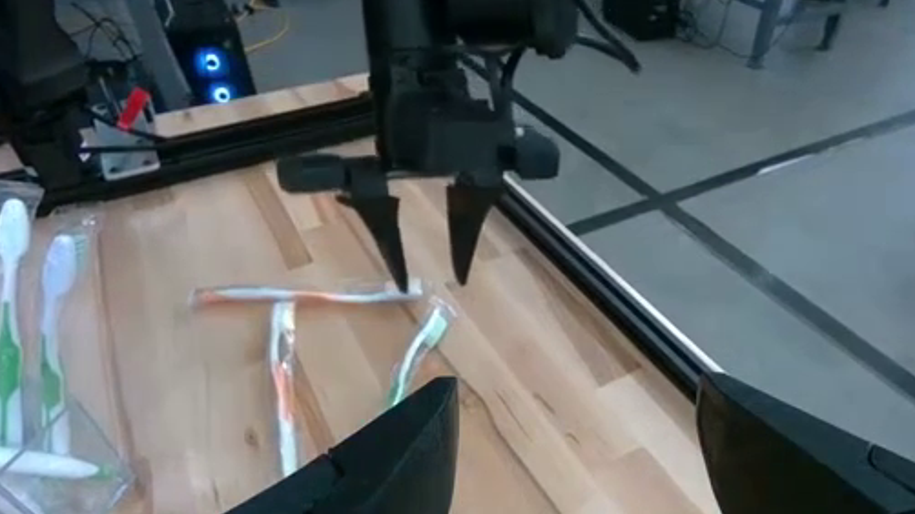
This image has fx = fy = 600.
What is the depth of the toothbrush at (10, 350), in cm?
32.7
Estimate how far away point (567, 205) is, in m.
2.104
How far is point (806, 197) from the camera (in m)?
2.186
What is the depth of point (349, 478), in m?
0.068
